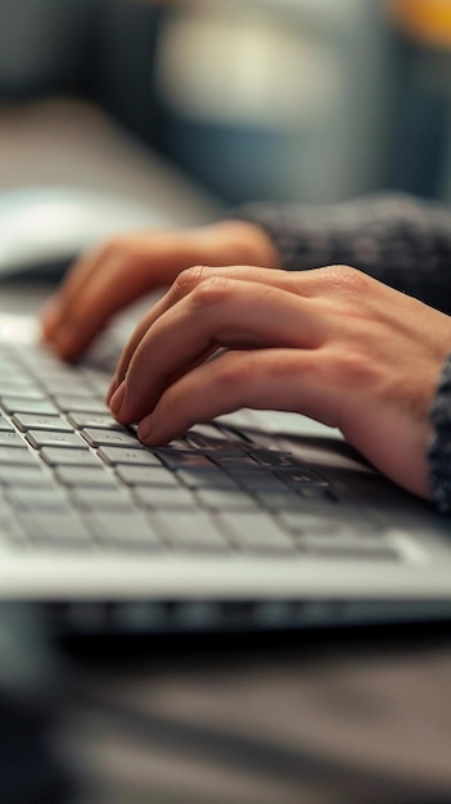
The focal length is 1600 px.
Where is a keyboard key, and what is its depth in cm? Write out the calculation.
Location: (256, 533)
Edge pixels: (217, 515), (294, 549)
Apparent span = √((294 − 217)² + (549 − 515)²) = 84 px
Physical span ≈ 1.9 cm
Depth = focal length × physical span / apparent span = 1600 × 1.9 / 84 = 36.2 cm
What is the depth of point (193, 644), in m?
0.34
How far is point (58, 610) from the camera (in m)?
0.33
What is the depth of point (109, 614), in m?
0.33
